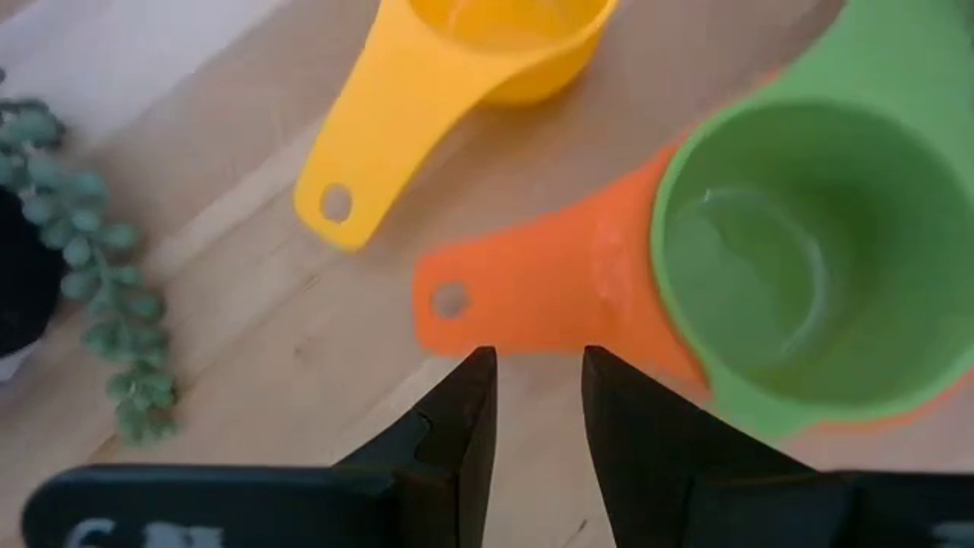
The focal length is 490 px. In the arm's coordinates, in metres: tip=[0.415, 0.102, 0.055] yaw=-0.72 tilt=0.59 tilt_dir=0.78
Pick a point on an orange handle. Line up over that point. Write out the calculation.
Orange handle: at (518, 289)
Going straight down, the gripper lands at: (514, 376)
Error right in the picture ≈ -0.003 m
Error up in the picture ≈ 0.019 m
Picture right, in the arm's axes = (cos(yaw), sin(yaw)) = (cos(-0.72), sin(-0.72)) = (0.752, -0.659)
Picture up, in the arm's axes = (-sin(yaw), cos(yaw)) = (0.659, 0.752)
Move = error right × picture right + error up × picture up = -0.003 × (0.752, -0.659) + 0.019 × (0.659, 0.752) = (0.010, 0.016) m
New position = tip + move = (0.415, 0.102) + (0.010, 0.016) = (0.425, 0.118) m
Distance to move = √(0.010² + 0.016²) = 0.019 m
Lined up already (within 0.02 m)? 0.019 < 0.02, so yes
